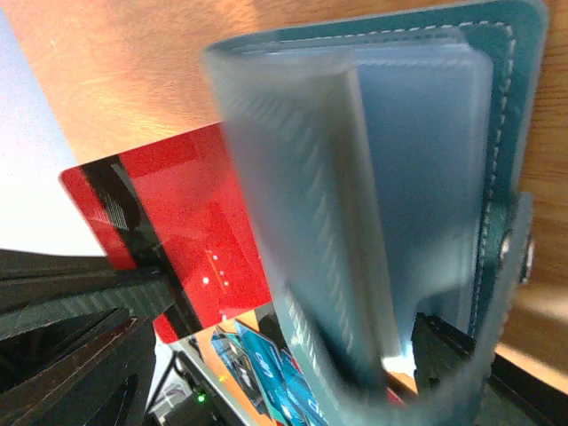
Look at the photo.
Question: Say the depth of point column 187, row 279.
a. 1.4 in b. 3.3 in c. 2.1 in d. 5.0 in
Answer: d. 5.0 in

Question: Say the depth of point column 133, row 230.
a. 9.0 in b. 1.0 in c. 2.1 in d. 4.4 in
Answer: d. 4.4 in

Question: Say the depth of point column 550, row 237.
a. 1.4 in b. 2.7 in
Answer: b. 2.7 in

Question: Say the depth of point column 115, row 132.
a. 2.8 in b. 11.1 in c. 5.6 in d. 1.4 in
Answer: b. 11.1 in

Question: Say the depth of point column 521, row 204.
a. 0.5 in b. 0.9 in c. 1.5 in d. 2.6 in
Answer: d. 2.6 in

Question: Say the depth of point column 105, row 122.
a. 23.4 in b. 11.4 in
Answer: b. 11.4 in

